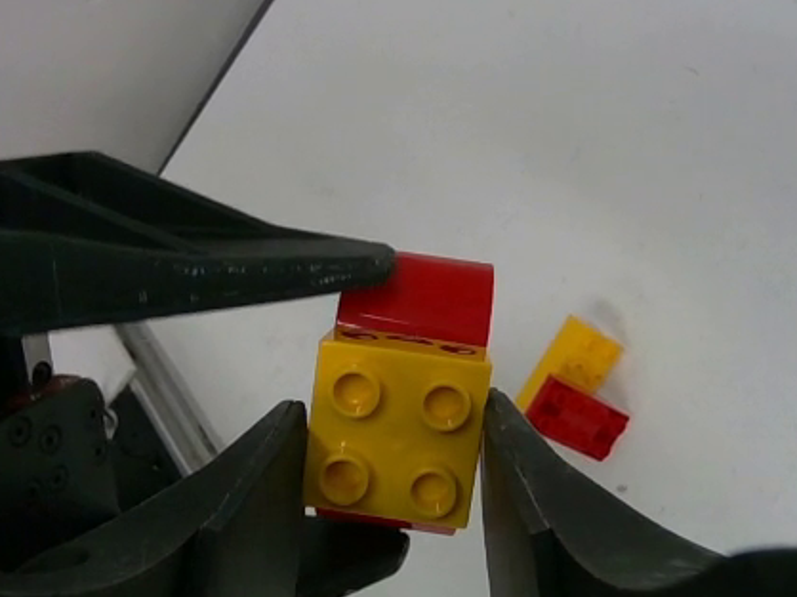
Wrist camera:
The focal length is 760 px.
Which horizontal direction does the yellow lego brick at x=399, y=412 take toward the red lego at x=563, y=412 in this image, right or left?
right
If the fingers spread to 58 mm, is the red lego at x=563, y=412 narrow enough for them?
yes
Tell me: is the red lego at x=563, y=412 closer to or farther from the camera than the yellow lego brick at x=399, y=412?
farther
